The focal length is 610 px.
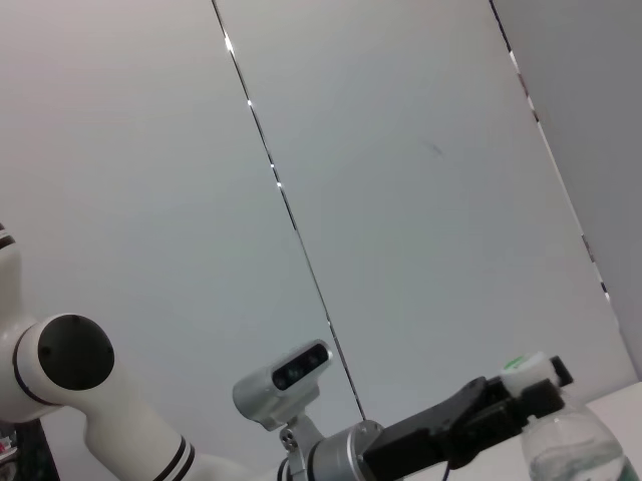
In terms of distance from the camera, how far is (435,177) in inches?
36.11

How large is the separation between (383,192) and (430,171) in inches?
3.17

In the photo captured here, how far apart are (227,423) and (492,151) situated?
55.9cm

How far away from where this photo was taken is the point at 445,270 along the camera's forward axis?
2.980 ft

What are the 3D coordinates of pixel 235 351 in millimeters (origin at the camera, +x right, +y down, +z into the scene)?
(-129, 153, 850)

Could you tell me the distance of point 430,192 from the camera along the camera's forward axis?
2.999 feet

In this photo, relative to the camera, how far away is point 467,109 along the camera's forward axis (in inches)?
36.80

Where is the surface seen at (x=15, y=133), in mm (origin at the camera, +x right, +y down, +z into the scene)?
(-418, -145, 822)

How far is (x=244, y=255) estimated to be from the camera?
0.859m

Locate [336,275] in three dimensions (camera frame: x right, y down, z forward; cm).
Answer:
(1.3, 4.8, 88.2)

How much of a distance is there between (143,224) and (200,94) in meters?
0.201

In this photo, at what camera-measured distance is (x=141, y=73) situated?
856mm

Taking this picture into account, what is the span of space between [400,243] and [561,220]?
0.257 m

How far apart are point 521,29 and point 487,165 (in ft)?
0.687

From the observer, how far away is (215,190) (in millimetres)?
859

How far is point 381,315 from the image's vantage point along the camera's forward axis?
0.888 metres

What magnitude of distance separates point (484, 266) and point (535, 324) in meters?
0.117

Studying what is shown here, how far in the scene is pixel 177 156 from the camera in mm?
855
